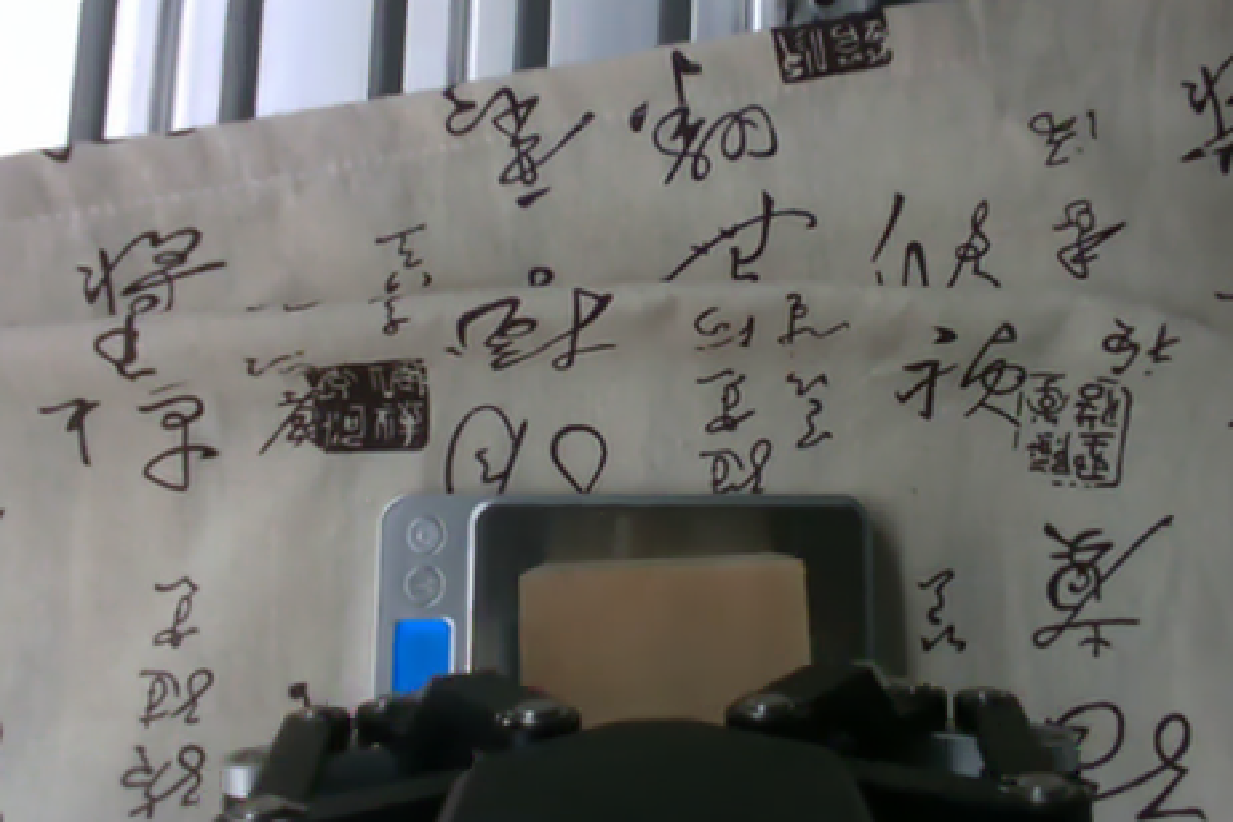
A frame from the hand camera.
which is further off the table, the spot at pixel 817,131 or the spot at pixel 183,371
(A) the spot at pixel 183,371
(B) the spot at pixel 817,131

(A)

